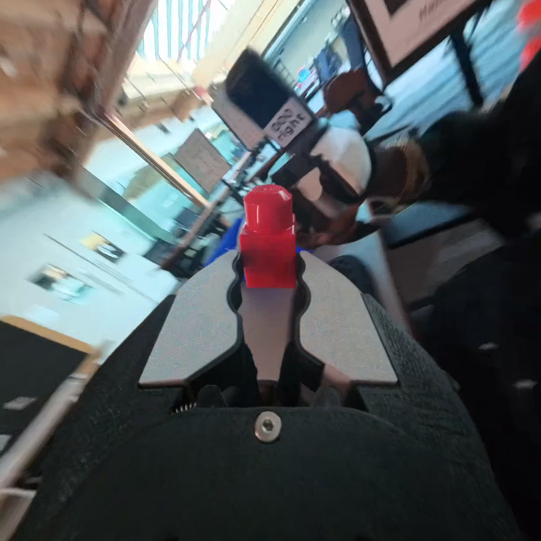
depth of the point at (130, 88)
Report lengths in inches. The depth is 181.6 in.
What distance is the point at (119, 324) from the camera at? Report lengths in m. Looks like 4.422 m.
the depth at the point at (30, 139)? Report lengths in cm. The camera is 386.0 cm from the point at (30, 139).
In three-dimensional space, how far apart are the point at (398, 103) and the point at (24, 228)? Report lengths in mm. About 6081 mm.
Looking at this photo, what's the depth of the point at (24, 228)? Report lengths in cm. It's 399.7 cm away.
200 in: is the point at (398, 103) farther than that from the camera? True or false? False.
